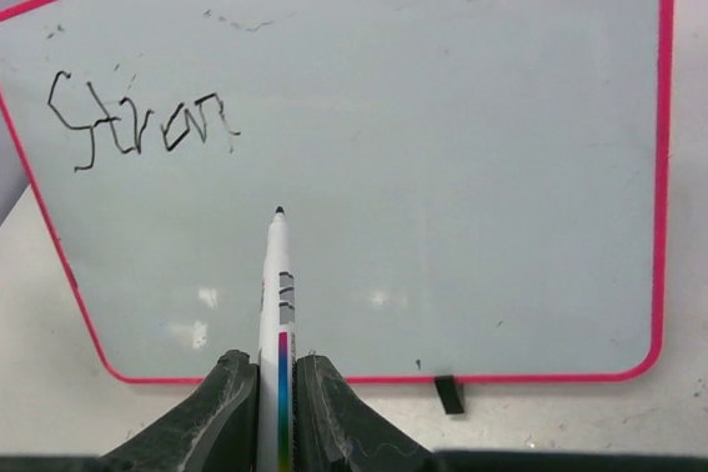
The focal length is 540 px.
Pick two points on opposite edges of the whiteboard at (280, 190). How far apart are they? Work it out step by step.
Physical span: about 41.6 cm
Endpoints: (35, 190), (664, 190)
Span in pixels = 664 - 35 = 629 px
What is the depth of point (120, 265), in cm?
42.4
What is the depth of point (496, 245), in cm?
32.2
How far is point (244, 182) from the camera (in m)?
0.360
